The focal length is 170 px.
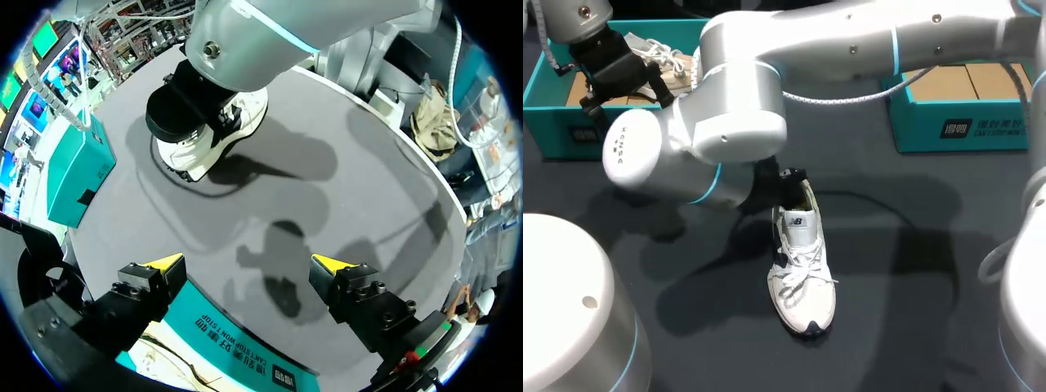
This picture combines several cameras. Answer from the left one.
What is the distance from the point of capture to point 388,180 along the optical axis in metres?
0.316

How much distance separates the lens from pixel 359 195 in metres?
0.313

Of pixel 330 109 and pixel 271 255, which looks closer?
pixel 271 255

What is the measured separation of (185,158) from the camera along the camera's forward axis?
288mm

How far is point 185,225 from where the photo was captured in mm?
322

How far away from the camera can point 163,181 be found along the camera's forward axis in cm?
35.8

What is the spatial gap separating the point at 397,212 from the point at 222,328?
1.374ft

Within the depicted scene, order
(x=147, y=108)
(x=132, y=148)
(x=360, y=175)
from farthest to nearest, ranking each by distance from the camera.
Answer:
(x=132, y=148) > (x=360, y=175) > (x=147, y=108)

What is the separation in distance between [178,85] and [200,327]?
307 mm

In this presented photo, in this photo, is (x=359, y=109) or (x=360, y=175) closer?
(x=360, y=175)

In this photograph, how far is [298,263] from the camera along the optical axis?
28.6cm

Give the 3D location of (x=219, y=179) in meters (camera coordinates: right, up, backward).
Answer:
(-0.073, 0.033, -0.347)

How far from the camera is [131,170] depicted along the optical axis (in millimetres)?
379

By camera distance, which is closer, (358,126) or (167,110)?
(167,110)

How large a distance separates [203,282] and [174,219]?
139mm

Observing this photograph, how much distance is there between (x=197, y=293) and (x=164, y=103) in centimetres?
30.4

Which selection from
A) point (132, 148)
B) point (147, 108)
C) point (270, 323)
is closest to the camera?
point (147, 108)

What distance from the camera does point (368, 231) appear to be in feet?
0.946

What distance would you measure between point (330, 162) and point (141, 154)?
48.0cm

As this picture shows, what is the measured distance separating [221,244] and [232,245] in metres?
0.020

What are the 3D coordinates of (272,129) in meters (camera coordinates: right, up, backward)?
(0.037, 0.151, -0.375)

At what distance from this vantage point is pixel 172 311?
0.566ft

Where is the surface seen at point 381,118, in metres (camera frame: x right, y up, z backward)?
(0.372, 0.230, -0.374)
